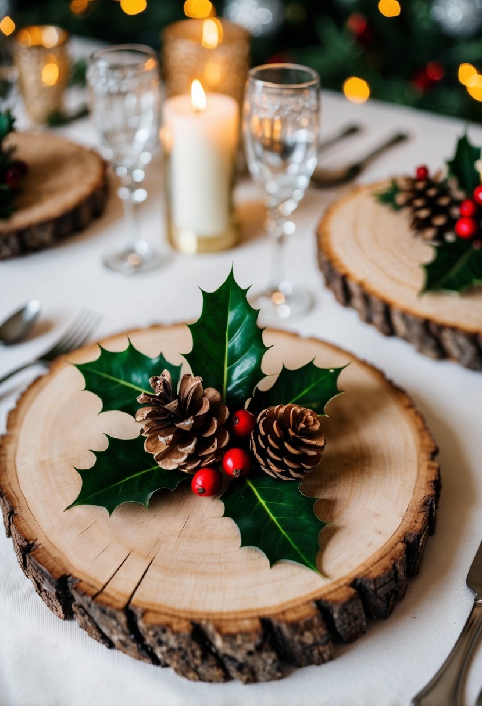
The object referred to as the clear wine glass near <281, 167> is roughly 17.9 centimetres long.
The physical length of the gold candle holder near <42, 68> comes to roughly 9.2 centimetres.
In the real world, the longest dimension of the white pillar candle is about 11.8 centimetres.
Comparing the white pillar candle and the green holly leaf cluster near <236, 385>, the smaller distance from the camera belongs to the green holly leaf cluster.
